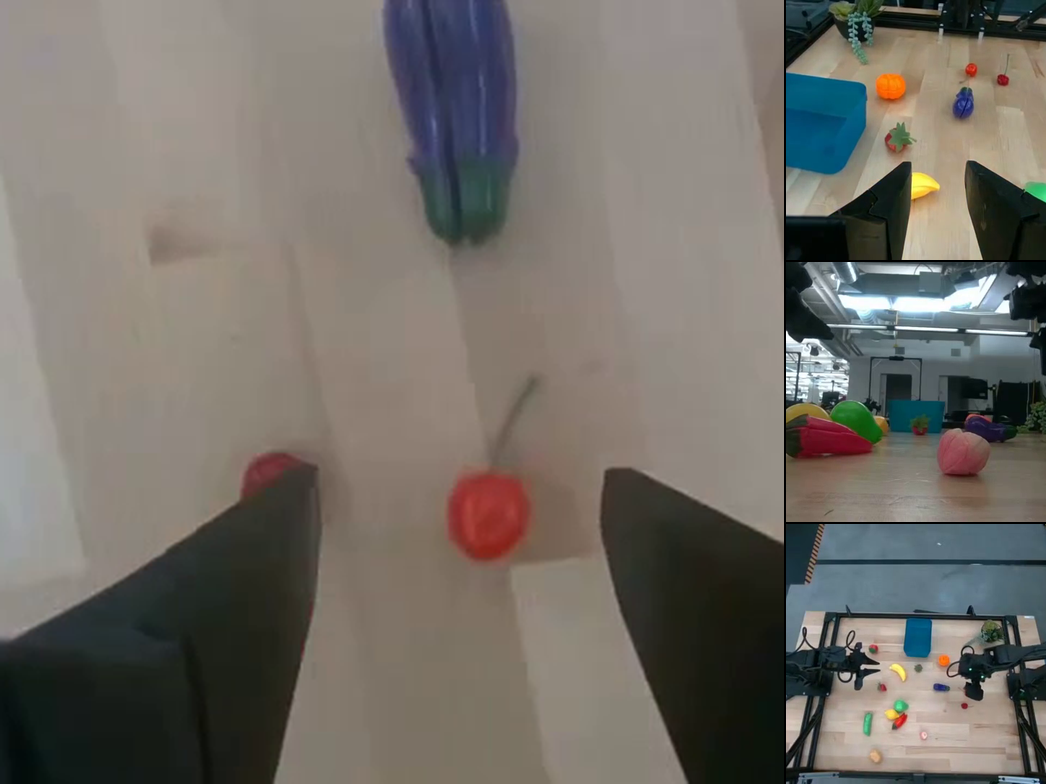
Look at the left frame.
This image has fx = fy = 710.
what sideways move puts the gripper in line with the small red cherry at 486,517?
Right 1.2 cm.
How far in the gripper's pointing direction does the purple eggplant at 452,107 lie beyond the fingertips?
About 9.8 cm.
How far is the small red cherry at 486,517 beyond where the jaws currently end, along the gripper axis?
About 7.4 cm.
